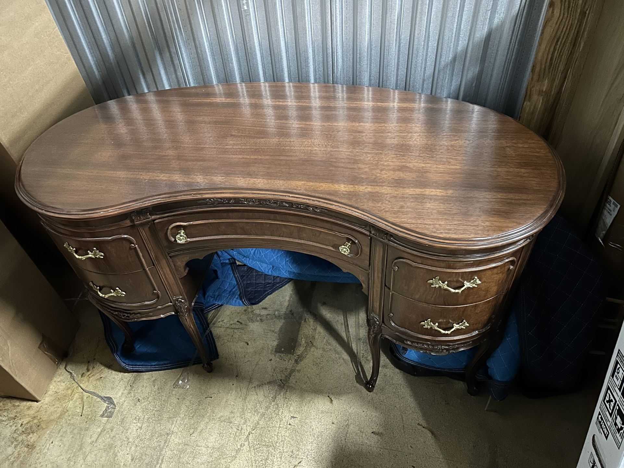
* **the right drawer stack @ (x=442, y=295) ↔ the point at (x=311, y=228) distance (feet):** 1.1
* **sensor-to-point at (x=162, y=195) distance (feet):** 4.6
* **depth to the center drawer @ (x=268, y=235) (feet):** 4.9
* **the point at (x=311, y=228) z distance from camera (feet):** 4.7
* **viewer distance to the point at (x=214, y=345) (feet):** 6.5
